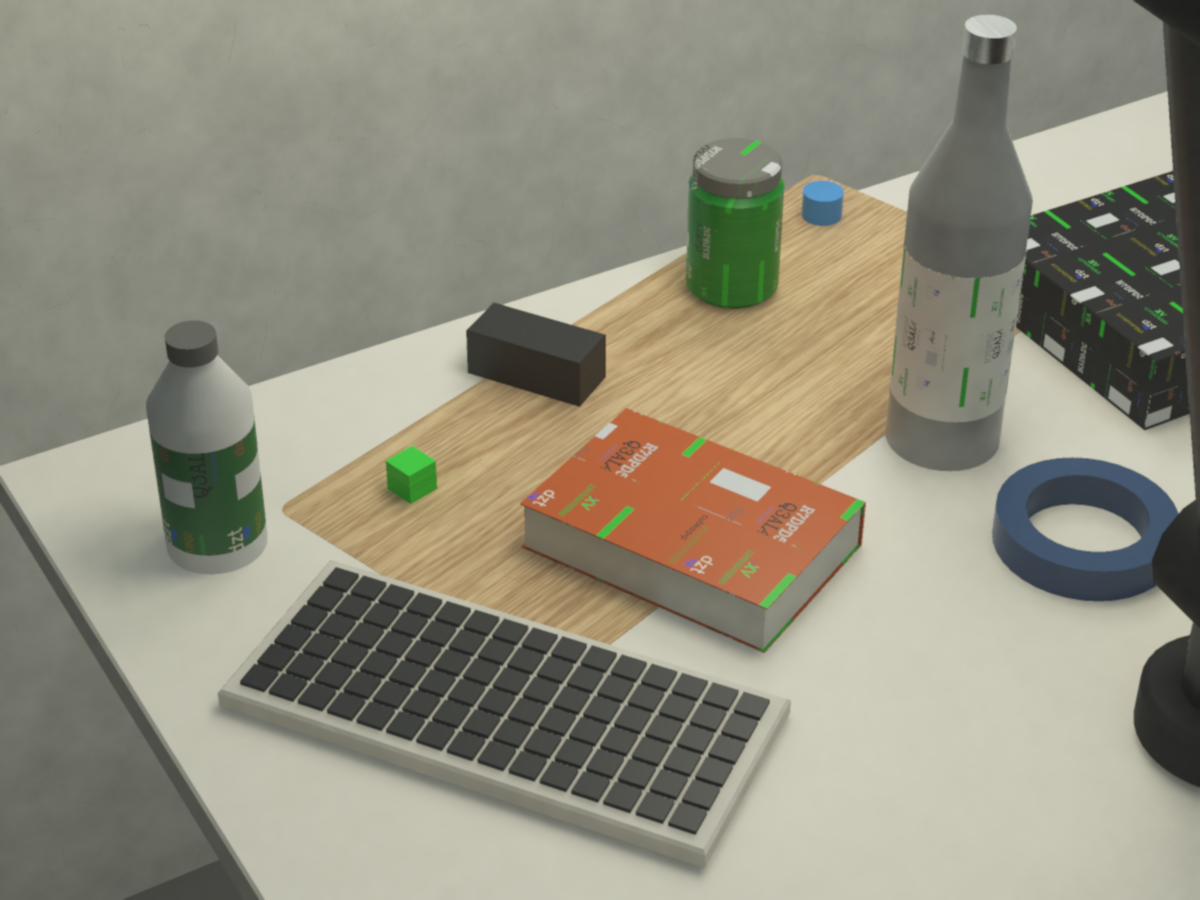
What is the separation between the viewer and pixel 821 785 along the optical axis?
124.8 centimetres

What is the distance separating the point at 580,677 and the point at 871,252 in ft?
1.733

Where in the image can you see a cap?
[822,203]

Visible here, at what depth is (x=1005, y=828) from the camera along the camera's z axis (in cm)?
122.3

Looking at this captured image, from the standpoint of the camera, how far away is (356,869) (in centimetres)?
119.8

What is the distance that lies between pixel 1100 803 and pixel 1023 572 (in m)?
0.189

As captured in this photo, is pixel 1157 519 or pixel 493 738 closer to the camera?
pixel 493 738

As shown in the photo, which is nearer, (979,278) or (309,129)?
(979,278)

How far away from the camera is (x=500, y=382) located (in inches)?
61.05

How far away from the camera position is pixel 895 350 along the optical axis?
145.7cm

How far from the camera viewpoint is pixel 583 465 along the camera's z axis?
1.420 meters

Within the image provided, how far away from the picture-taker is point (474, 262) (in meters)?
2.014

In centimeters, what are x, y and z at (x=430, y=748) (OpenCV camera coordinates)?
(-9.4, 16.6, 125.0)

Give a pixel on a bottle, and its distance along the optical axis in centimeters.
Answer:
(962, 271), 138.1 centimeters

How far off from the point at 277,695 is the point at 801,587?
0.318 meters

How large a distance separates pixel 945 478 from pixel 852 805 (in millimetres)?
304

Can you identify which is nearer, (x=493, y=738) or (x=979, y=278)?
(x=493, y=738)

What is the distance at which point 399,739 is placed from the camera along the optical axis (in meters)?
1.256

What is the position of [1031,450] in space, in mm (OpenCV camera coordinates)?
(286, 0, 1493)
